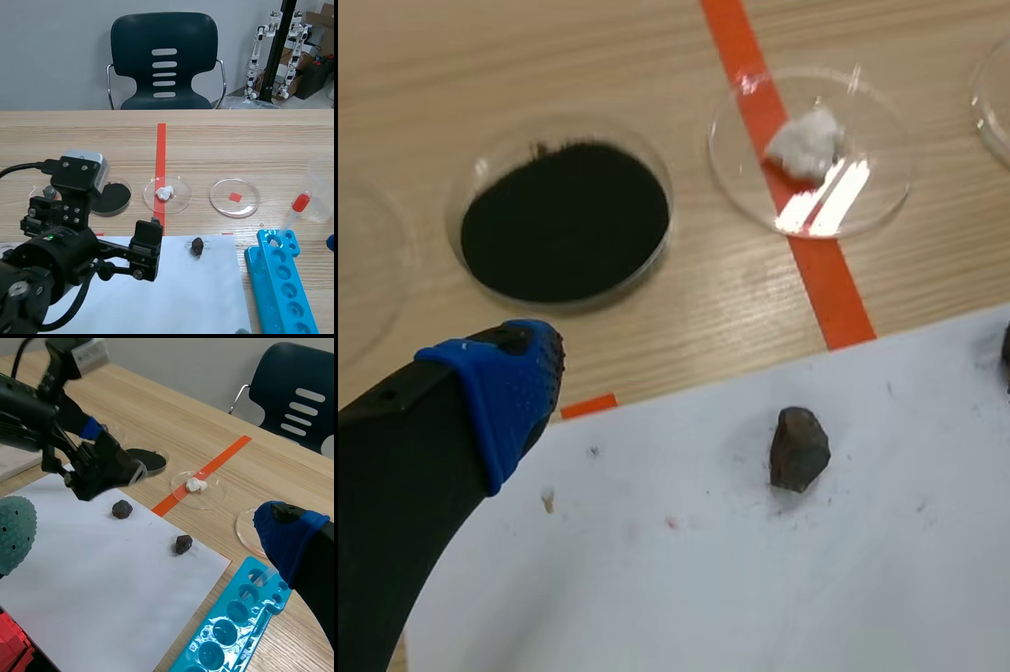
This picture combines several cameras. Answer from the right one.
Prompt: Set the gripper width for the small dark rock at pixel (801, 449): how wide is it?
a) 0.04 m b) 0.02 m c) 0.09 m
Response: b

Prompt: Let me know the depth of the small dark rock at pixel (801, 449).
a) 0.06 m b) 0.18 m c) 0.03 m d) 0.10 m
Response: b

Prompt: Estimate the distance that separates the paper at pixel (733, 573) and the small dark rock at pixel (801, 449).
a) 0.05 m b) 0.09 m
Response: a

